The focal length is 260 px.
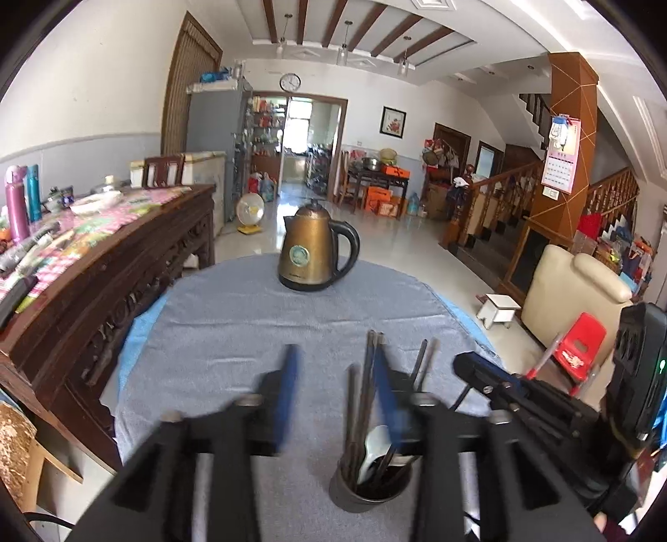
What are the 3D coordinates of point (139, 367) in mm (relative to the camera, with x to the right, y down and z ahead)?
(-348, 146, 347)

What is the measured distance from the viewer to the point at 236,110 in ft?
7.246

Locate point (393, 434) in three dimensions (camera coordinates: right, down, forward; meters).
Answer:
(0.021, 0.051, 0.077)

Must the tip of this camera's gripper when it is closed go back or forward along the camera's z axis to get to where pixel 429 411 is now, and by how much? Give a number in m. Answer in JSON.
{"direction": "back", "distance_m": 0.054}

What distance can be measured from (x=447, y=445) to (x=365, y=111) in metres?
5.044

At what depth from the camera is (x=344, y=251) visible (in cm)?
254.3

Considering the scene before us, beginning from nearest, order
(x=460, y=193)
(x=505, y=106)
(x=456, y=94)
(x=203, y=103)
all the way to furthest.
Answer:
(x=203, y=103) → (x=460, y=193) → (x=505, y=106) → (x=456, y=94)

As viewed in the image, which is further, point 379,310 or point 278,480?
point 379,310

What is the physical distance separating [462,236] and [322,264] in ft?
9.964

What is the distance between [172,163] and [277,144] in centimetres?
347.5

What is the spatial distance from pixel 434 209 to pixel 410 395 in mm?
5263

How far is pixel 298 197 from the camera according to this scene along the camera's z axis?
14.448 ft

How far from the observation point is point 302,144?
14.415 ft

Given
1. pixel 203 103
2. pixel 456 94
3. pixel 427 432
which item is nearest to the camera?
pixel 427 432

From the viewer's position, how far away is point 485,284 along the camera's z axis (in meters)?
2.444

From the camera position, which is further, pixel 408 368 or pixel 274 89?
pixel 274 89

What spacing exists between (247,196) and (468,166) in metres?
2.813

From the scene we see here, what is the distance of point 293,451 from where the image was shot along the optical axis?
306 mm

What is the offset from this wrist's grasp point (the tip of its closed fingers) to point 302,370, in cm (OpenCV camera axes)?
(-5.5, 11.9, 31.4)

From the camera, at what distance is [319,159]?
459.3 centimetres

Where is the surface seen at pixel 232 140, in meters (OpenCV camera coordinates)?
(-1.130, -1.650, 2.394)

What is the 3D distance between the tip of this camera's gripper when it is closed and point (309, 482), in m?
0.267

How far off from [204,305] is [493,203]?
11.885 ft

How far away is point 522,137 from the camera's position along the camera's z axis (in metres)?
3.609

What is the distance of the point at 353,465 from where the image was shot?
0.232m

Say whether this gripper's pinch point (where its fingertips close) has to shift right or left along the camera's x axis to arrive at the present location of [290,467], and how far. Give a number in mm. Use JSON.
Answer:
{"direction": "left", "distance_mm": 58}

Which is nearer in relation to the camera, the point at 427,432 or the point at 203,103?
the point at 427,432
